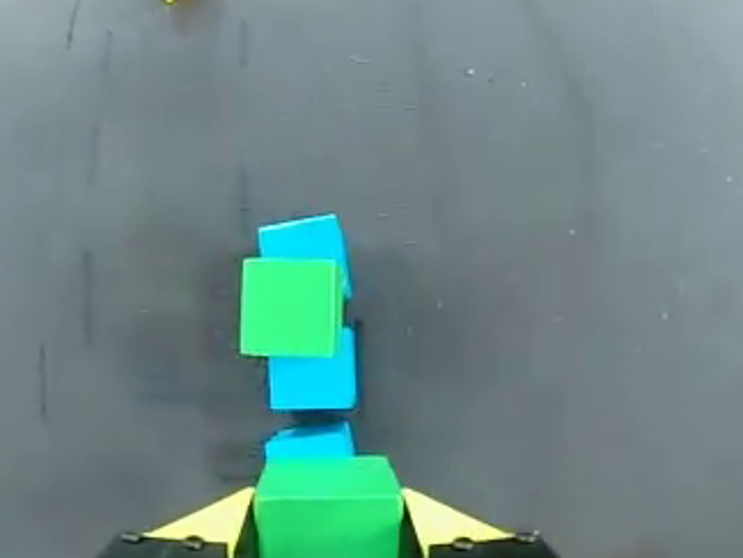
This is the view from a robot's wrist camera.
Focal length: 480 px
* **more distant: the blue cube at <308, 239> or the green cube at <292, 301>:** blue cube
